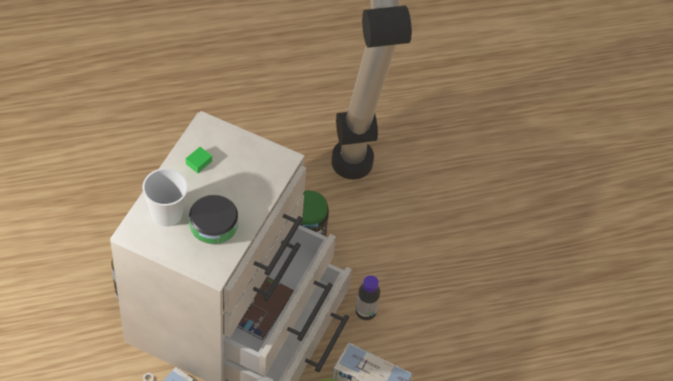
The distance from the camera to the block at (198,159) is 7.9 feet.
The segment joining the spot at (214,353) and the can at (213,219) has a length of 1.0 feet.
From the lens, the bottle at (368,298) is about 8.6 feet away.
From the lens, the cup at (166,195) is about 7.8 feet away.
